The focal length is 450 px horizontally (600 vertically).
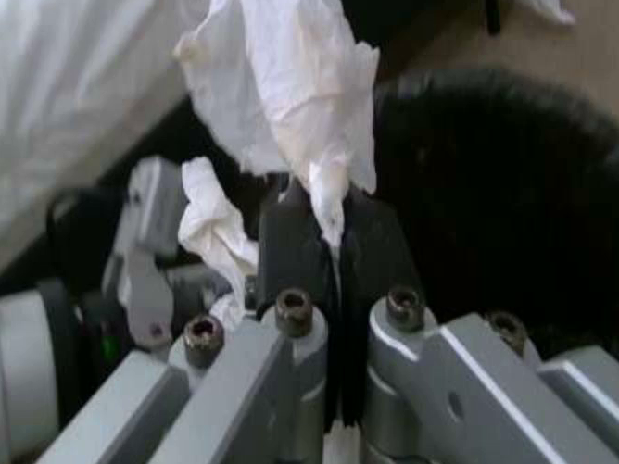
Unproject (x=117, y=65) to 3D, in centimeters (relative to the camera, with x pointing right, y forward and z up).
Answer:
(-25.1, 56.4, 16.3)

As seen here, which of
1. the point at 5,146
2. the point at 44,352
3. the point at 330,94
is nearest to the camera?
the point at 330,94

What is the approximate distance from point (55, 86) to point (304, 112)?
0.551 meters

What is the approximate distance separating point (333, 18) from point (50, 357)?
0.211 m

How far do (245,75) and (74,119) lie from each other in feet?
1.722

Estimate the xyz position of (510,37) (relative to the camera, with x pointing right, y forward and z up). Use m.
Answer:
(0.409, 0.934, 0.300)

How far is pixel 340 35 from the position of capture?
11.6 cm

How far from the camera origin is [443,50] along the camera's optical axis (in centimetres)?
98.9

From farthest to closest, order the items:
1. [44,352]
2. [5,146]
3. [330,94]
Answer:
[5,146]
[44,352]
[330,94]

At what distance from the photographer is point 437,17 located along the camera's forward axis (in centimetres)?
105.2

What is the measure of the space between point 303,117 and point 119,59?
0.531 m

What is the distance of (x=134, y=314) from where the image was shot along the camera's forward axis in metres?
0.267

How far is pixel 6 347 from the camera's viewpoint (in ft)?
0.756

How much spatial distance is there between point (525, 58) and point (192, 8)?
2.142 ft

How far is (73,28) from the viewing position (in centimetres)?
54.0

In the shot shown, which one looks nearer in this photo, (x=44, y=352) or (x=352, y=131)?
(x=352, y=131)

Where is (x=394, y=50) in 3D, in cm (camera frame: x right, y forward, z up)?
(19.2, 102.8, 31.3)

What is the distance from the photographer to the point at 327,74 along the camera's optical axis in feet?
0.373

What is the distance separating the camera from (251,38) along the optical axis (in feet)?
0.389

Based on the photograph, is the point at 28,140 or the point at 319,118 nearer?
the point at 319,118

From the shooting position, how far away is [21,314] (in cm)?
24.1

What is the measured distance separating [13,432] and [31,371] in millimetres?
24

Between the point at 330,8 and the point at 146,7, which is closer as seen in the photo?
the point at 330,8
